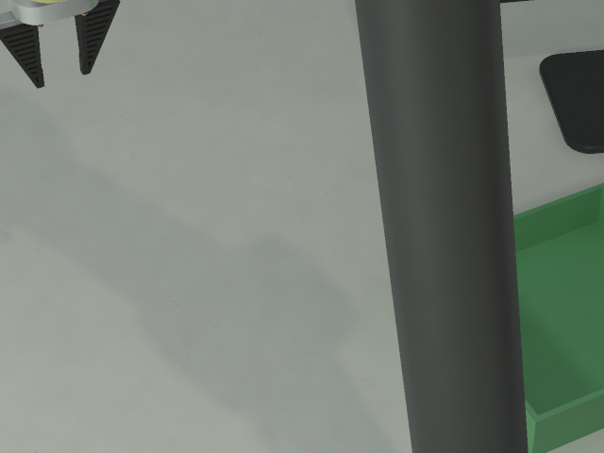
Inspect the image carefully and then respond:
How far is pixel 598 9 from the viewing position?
1.76m

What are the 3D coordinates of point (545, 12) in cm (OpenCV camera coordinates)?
(28.9, -25.3, 176.2)

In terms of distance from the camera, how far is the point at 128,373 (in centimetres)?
136.4

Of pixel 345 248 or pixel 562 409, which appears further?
pixel 345 248

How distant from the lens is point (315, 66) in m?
1.70

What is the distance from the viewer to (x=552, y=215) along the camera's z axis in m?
1.45

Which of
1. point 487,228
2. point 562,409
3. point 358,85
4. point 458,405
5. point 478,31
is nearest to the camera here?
point 478,31

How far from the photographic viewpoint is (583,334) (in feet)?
4.51

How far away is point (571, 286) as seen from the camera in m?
1.42

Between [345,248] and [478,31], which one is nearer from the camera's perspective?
[478,31]

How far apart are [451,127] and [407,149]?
0.090 ft

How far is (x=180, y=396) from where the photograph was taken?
1.34 m

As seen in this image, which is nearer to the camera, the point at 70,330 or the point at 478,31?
the point at 478,31

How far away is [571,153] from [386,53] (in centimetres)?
85.2

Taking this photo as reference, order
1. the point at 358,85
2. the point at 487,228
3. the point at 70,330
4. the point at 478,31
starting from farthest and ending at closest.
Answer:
the point at 358,85 > the point at 70,330 > the point at 487,228 > the point at 478,31

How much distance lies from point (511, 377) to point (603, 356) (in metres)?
0.49

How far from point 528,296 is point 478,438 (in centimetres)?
52.6

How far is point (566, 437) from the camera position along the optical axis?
1.28 meters

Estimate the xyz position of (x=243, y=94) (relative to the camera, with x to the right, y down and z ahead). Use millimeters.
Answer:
(-66, -147, 1665)

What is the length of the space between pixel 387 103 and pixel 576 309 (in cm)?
67.6

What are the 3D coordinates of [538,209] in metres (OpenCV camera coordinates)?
(0.228, -0.016, 1.437)

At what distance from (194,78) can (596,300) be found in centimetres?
54.5

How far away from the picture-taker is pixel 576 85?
1641 mm
